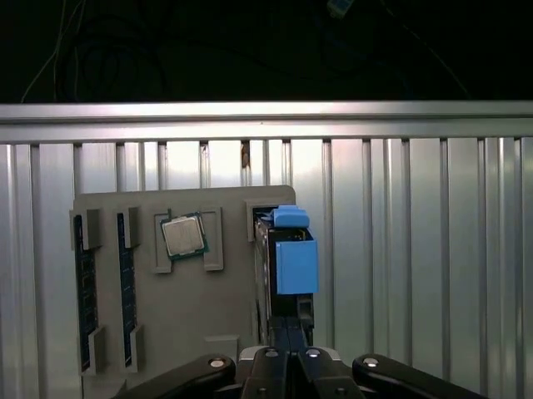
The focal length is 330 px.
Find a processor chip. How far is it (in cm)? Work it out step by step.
Position in the image: (184, 234)
Endpoints: (179, 217), (188, 255)
Size in pixels = √((188 − 179)² + (255 − 217)²) = 39 px
True size ≈ 3.5 cm
Depth = focal length × true size / size in pixels = 330 × 3.5 / 39 = 29.6 cm
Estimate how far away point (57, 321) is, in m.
0.31
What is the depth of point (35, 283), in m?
0.31
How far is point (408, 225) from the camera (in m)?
0.33
